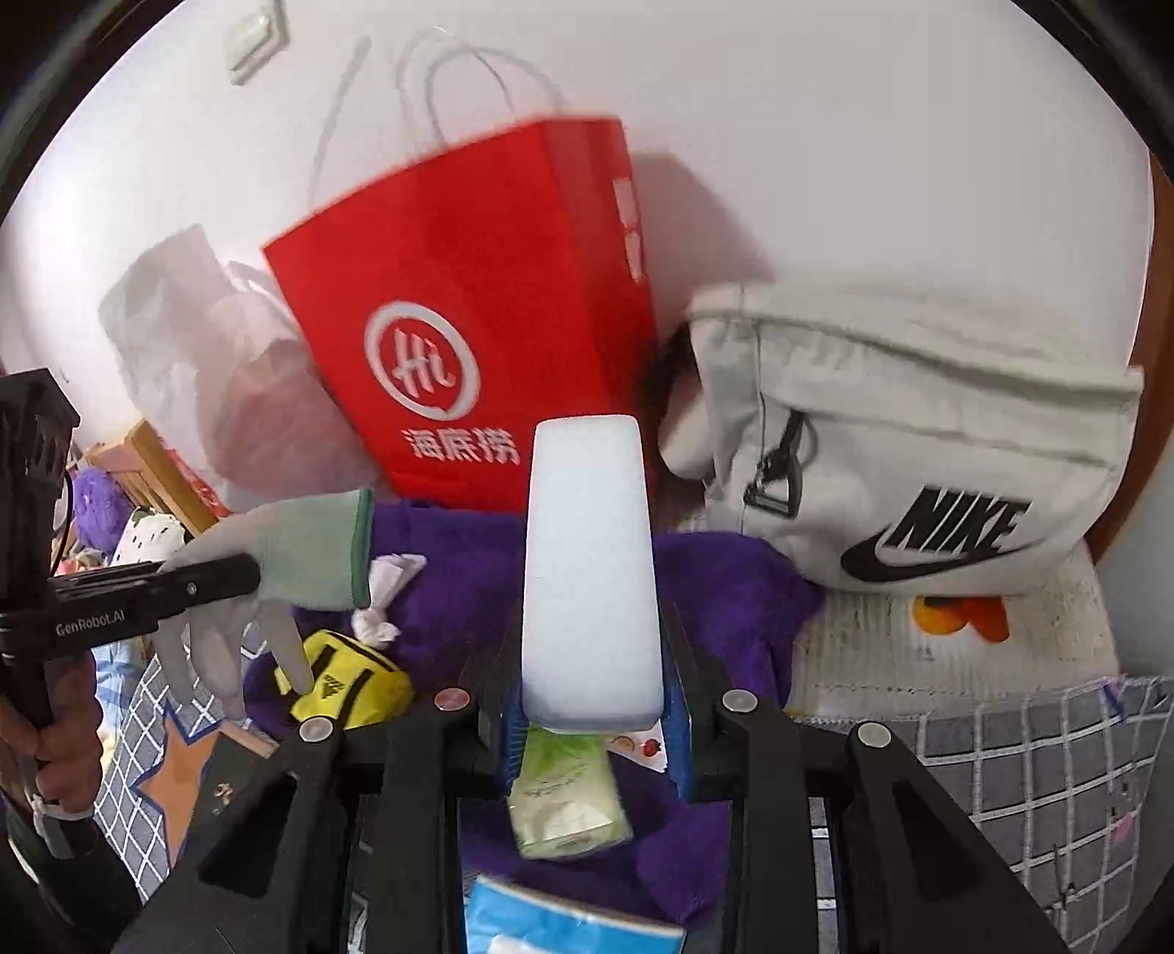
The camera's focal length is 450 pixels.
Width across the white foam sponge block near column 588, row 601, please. Looks like 30 mm.
